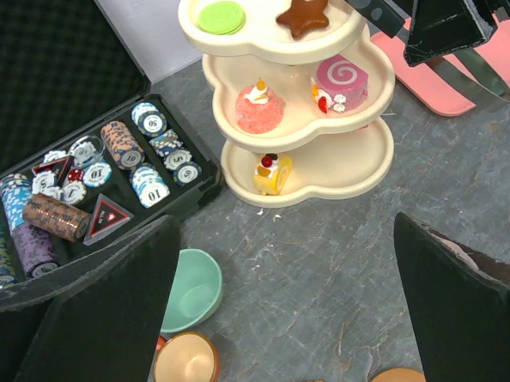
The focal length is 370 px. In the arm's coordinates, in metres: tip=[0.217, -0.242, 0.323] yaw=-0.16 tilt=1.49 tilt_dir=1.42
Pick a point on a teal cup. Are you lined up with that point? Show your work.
Teal cup: at (197, 292)
Going straight down, the gripper lands at: (324, 355)
Error right in the image ≈ -0.151 m
Error up in the image ≈ 0.074 m
Image right, in the arm's axes = (cos(yaw), sin(yaw)) = (cos(-0.16), sin(-0.16)) = (0.987, -0.159)
Image up, in the arm's axes = (-sin(yaw), cos(yaw)) = (0.159, 0.987)
Move = error right × image right + error up × image up = -0.151 × (0.987, -0.159) + 0.074 × (0.159, 0.987) = (-0.137, 0.097) m
New position = tip + move = (0.217, -0.242) + (-0.137, 0.097) = (0.080, -0.145) m
Length of the move = √((-0.137)² + 0.097²) = 0.168 m
Lined up (within 0.02 m)? 0.168 ≥ 0.02, so no
